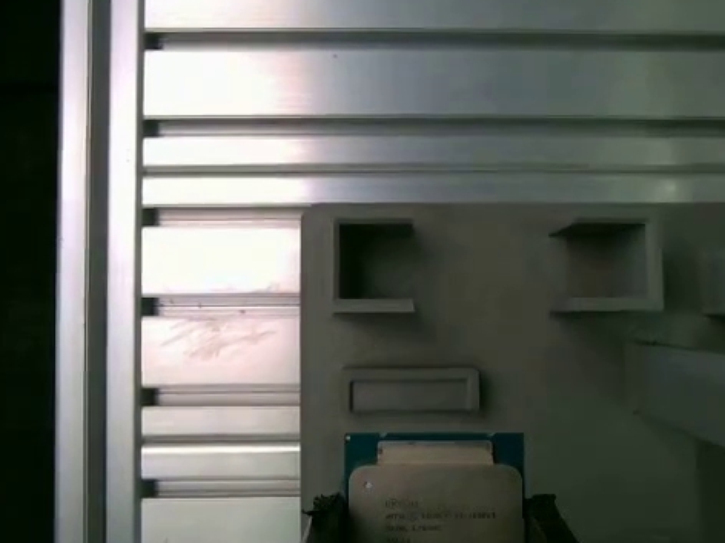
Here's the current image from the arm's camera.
Input: I'm checking: the spot at (x=244, y=482) further than 0.6m from the camera?
Output: No
Input: Where along the depth axis is the spot at (x=195, y=92), counting from the camera?
Output: Roughly 0.278m.
Input: Give me the range from the camera to the spot at (x=370, y=36).
Output: I'd say 0.277m.
Input: Give me the depth of the spot at (x=615, y=154).
Output: About 0.271m.
Input: At what distance from the camera does the spot at (x=120, y=226) appear?
Output: Looks like 0.276m.
